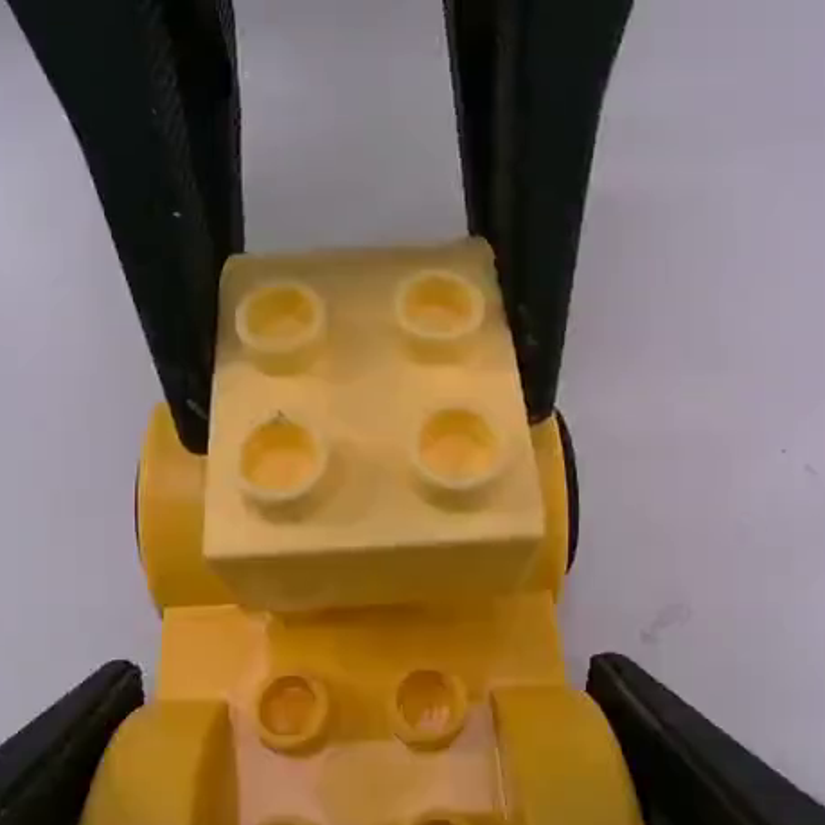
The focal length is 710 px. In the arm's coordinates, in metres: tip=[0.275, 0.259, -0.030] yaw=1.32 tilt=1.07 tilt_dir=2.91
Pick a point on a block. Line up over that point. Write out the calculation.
Block: at (372, 477)
Going straight down, the gripper lands at: (370, 698)
Offset right in the image: about 0.001 m
Offset up in the image: about 0.011 m
Image right, in the arm's axes = (cos(yaw), sin(yaw)) = (cos(1.32), sin(1.32)) = (0.248, 0.969)
Image up, in the arm's axes = (-sin(yaw), cos(yaw)) = (-0.969, 0.248)
Move = offset right * image right + offset up * image up = 0.001 * (0.248, 0.969) + 0.011 * (-0.969, 0.248) = (-0.010, 0.004) m
New position = tip + move = (0.275, 0.259) + (-0.010, 0.004) = (0.265, 0.263) m
Length of the move = sqrt((-0.010)^2 + 0.004^2) = 0.011 m
Lined up to begin with (within 0.02 m)? 0.011 < 0.02, so yes
